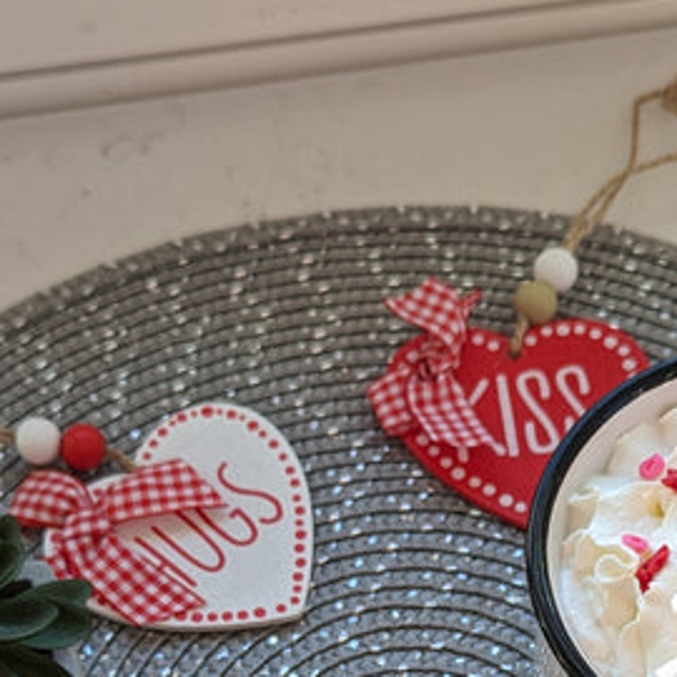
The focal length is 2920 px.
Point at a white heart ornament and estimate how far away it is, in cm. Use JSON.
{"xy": [234, 530], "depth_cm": 80.6}
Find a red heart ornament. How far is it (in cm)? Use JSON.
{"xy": [525, 404], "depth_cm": 82.3}
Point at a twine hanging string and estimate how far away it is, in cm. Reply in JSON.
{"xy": [630, 166], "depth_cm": 86.0}
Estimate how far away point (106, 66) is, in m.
0.859
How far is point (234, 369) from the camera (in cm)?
82.9
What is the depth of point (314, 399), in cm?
82.6
